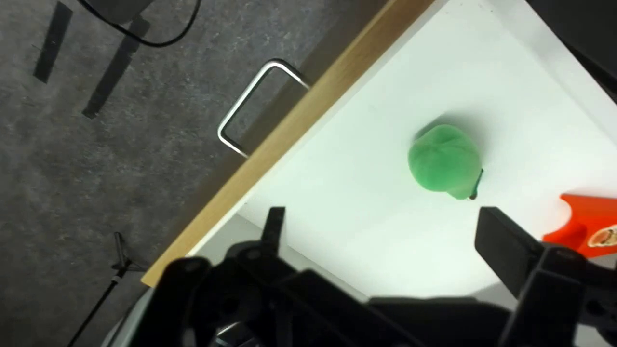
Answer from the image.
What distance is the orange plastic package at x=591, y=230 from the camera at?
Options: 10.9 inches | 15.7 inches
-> 15.7 inches
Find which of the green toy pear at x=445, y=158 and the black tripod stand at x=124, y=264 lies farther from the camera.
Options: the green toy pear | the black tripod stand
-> the black tripod stand
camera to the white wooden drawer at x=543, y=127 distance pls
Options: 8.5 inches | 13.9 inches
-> 13.9 inches
